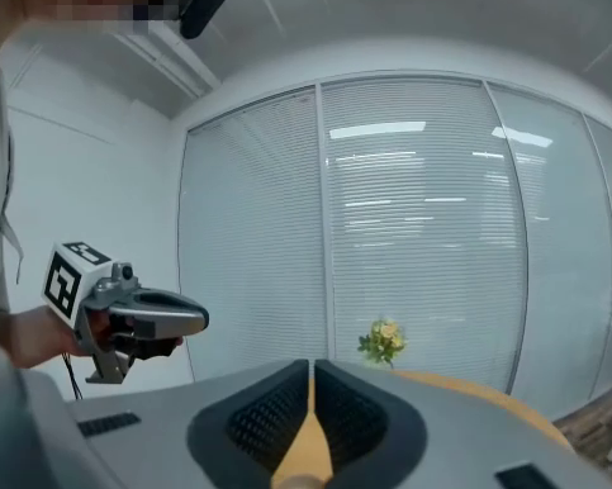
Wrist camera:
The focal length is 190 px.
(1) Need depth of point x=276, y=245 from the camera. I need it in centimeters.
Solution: Roughly 103.5 centimeters.
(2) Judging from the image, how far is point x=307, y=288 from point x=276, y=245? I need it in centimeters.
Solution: Roughly 28.6 centimeters in a straight line.
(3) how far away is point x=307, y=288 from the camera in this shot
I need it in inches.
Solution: Somewhere near 38.1 inches.
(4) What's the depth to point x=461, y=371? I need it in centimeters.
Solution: It's roughly 69.7 centimeters from the lens.
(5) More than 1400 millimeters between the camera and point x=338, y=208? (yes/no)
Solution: No
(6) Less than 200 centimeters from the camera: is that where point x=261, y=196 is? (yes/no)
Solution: Yes
